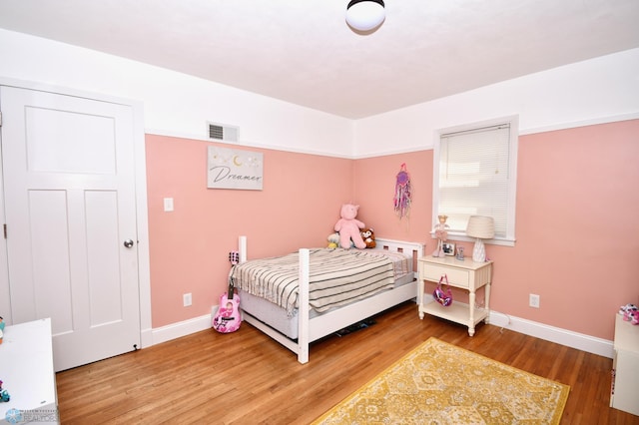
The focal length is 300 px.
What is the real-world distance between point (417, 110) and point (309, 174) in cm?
156

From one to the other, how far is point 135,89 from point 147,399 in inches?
94.8

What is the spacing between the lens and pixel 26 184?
213 centimetres

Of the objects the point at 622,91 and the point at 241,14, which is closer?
the point at 241,14

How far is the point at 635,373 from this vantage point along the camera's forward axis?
5.98ft

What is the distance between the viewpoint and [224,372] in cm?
227

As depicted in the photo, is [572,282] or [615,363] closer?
[615,363]

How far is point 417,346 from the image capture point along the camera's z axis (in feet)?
8.73

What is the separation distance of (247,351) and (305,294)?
0.79m

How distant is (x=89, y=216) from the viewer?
2369 millimetres

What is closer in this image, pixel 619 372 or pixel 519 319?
pixel 619 372

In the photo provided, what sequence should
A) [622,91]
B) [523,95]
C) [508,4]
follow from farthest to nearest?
[523,95] > [622,91] > [508,4]

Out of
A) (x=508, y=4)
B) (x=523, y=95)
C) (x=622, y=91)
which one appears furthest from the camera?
(x=523, y=95)

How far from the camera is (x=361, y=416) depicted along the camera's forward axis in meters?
1.81

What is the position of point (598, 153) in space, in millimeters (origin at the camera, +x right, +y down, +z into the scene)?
(2336, -497, 2477)

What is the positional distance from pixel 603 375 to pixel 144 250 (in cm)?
380

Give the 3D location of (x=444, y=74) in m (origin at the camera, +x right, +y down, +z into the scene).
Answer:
(1.17, -1.29, 2.77)

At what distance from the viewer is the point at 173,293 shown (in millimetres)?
2801

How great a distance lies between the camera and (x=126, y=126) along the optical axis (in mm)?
2492

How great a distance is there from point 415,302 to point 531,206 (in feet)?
5.64

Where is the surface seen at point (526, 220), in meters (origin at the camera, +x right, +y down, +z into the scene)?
(2.00, 0.08, 2.86)

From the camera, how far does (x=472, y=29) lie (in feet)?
6.64

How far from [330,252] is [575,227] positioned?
2387mm
